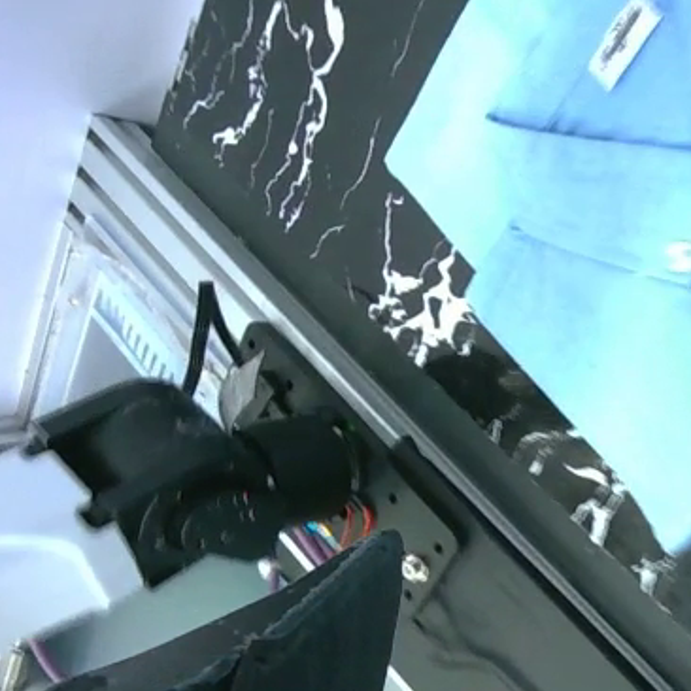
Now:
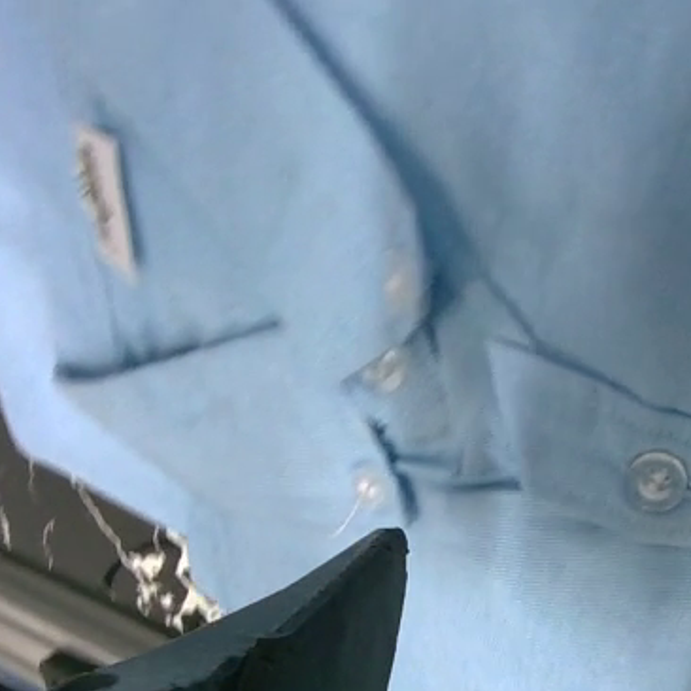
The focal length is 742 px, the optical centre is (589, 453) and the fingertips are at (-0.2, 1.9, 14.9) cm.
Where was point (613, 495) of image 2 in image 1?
out of view
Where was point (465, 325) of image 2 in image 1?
out of view
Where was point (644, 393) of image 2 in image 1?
out of view
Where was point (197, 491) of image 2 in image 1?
[526, 228]
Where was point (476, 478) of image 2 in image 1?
out of view
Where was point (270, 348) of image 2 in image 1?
[676, 158]
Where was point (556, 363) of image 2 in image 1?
out of view
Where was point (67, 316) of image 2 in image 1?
[524, 90]
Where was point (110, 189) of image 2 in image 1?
[635, 37]
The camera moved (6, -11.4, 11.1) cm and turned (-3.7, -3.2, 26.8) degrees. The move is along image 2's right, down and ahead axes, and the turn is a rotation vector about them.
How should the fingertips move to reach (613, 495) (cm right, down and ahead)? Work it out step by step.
Match in image 1: out of view, so can't triangulate
Estimated depth: about 14.2 cm
Right of the camera = (x - centre x) * depth / focal length = (613 - 589) * 14.2 / 742 = 0.5 cm
Down from the camera = (y - centre y) * depth / focal length = (495 - 453) * 14.2 / 742 = 0.8 cm
Offset = (right, down, depth) - fingertips = (0.5, 0.8, 14.2) - (-0.2, 1.9, 14.9) = (0.7, -1.1, -0.7) cm
Between the fingers? maybe
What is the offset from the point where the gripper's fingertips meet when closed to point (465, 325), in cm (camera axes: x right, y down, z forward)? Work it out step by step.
Match in image 1: out of view, so can't triangulate
Estimated depth: about 13.7 cm
Right of the camera = (x - centre x) * depth / focal length = (465 - 589) * 13.7 / 742 = -2.3 cm
Down from the camera = (y - centre y) * depth / focal length = (325 - 453) * 13.7 / 742 = -2.4 cm
Offset = (right, down, depth) - fingertips = (-2.3, -2.4, 13.7) - (-0.2, 1.9, 14.9) = (-2.1, -4.3, -1.2) cm
Between the fingers? no
